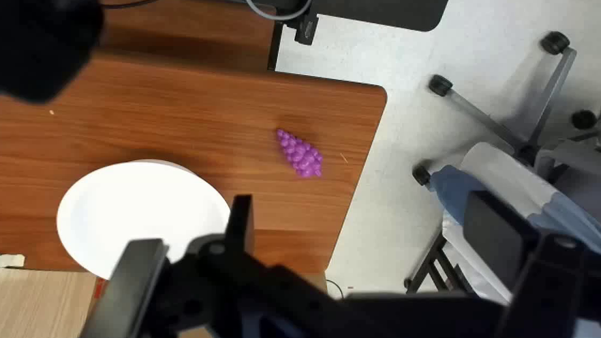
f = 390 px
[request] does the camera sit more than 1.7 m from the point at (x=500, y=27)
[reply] No.
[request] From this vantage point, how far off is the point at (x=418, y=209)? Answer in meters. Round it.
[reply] It's roughly 1.78 m from the lens.
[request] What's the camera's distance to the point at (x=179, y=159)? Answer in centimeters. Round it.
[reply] Around 52 cm.
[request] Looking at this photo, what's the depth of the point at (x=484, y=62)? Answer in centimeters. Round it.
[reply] 140 cm from the camera.
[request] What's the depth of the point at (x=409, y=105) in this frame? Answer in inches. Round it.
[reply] Around 58 in.
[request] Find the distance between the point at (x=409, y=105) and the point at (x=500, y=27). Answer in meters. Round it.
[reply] Around 0.39 m.
